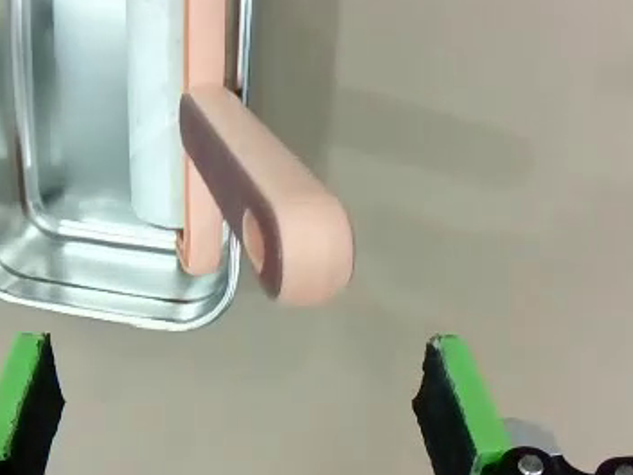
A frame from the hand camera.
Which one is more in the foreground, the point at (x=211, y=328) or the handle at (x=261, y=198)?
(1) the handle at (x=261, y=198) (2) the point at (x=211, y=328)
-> 1
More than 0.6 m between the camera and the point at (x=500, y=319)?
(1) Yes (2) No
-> 2
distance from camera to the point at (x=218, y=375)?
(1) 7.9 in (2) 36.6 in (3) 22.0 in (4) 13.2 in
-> 4
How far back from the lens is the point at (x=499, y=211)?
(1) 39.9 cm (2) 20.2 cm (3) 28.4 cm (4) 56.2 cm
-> 3
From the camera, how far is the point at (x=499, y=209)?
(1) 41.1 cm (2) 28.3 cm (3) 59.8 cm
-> 2
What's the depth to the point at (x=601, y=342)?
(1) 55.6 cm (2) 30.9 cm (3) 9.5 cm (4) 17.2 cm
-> 2
